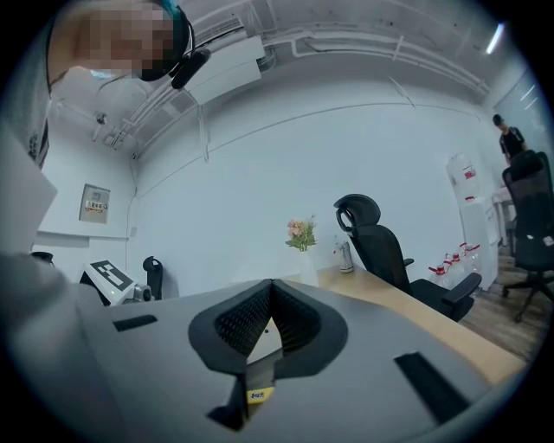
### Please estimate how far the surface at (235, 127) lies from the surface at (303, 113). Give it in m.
0.75 m

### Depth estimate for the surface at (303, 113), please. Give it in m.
1.11 m

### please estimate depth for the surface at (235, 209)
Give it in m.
1.13 m

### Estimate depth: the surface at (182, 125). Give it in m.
1.53 m

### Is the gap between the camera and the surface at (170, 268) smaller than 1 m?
No

